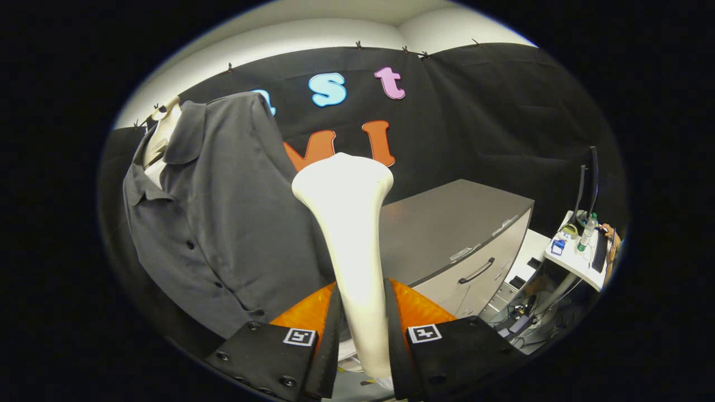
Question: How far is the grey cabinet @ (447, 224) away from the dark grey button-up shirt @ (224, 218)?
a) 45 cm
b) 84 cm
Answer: a) 45 cm

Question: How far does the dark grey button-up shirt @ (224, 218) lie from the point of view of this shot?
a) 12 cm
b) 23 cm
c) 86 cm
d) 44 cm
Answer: b) 23 cm

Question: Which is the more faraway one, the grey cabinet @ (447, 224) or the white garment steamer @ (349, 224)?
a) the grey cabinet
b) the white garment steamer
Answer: a) the grey cabinet

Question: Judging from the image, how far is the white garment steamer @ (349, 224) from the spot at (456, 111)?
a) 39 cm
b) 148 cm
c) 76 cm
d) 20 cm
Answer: b) 148 cm

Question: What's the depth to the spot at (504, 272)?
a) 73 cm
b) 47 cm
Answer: b) 47 cm

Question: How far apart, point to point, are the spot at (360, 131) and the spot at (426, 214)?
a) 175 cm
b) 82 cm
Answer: b) 82 cm

